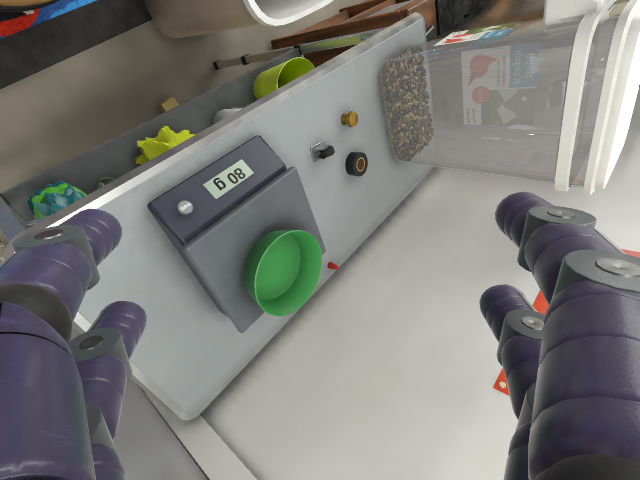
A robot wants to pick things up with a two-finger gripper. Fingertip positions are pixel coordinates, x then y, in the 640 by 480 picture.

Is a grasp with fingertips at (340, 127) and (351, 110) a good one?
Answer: Yes

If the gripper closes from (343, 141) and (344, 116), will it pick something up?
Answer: No

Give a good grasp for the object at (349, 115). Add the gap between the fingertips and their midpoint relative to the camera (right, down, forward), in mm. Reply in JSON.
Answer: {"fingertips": [[345, 131], [346, 106]], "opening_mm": 48, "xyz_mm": [53, -248, 704]}

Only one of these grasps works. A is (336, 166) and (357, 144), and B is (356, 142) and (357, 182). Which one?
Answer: B

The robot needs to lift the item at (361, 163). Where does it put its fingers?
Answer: [[352, 180], [356, 146]]

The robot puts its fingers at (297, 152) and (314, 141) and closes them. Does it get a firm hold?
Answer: No

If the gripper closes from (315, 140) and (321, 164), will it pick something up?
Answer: Yes

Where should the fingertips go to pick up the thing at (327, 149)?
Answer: [[318, 140], [323, 161]]

